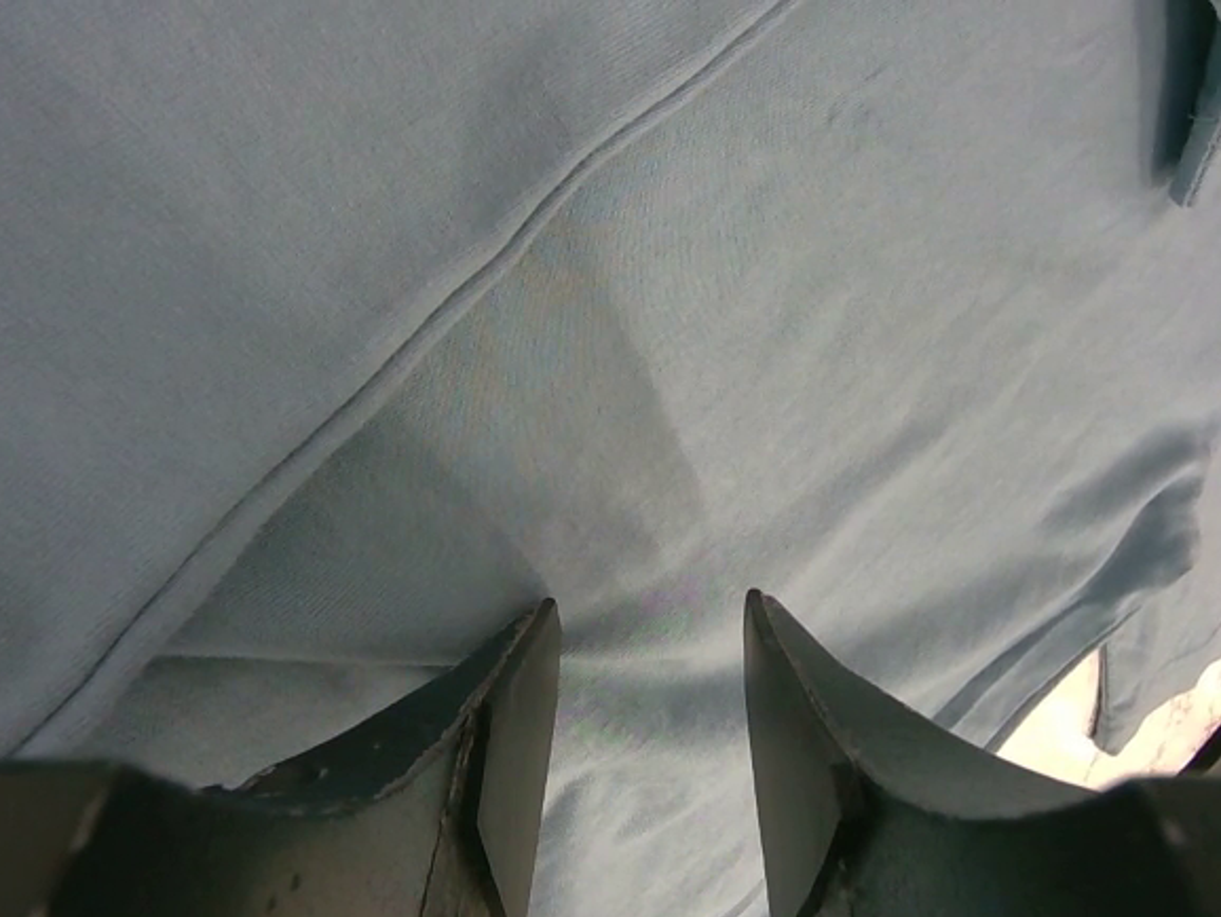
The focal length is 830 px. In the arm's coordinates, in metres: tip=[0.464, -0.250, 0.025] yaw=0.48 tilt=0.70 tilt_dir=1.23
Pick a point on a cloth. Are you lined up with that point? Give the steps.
Cloth: at (396, 326)
Where the gripper would land, going straight down: (614, 588)
Gap right in the picture ≈ -0.036 m
Gap up in the picture ≈ 0.055 m
Picture right, in the arm's axes = (cos(yaw), sin(yaw)) = (cos(0.48), sin(0.48)) = (0.887, 0.462)
Picture up, in the arm's axes = (-sin(yaw), cos(yaw)) = (-0.462, 0.887)
Move = gap right · picture right + gap up · picture up = -0.036 · (0.887, 0.462) + 0.055 · (-0.462, 0.887) = (-0.057, 0.032) m
Goal = tip + move = (0.464, -0.250) + (-0.057, 0.032) = (0.407, -0.218) m
Length of the move = √((-0.057)² + 0.032²) = 0.065 m
Lined up (within 0.02 m)? 0.065 ≥ 0.02, so no
